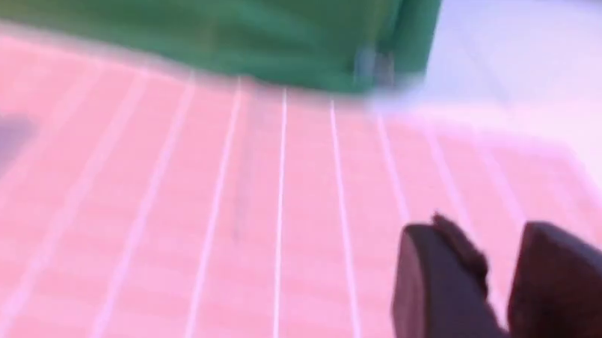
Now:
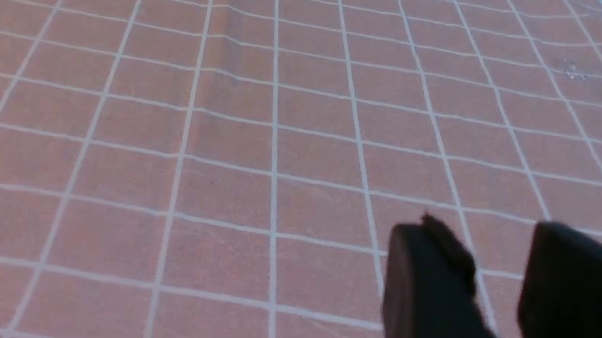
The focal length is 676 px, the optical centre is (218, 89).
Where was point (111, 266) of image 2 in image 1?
out of view
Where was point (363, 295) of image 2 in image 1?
out of view
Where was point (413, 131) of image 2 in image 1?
hidden
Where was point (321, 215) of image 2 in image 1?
out of view
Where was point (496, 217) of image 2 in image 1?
out of view
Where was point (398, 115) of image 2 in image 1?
hidden
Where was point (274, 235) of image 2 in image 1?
out of view
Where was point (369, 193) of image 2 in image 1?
out of view
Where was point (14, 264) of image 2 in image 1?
out of view
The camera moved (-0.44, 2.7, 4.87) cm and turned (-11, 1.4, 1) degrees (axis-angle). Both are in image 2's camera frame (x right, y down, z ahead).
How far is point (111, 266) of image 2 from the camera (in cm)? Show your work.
In image 1: out of view, so can't triangulate
Estimated depth ≈ 27.5 cm
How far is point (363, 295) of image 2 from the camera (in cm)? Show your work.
In image 1: out of view, so can't triangulate
Estimated depth ≈ 28.4 cm
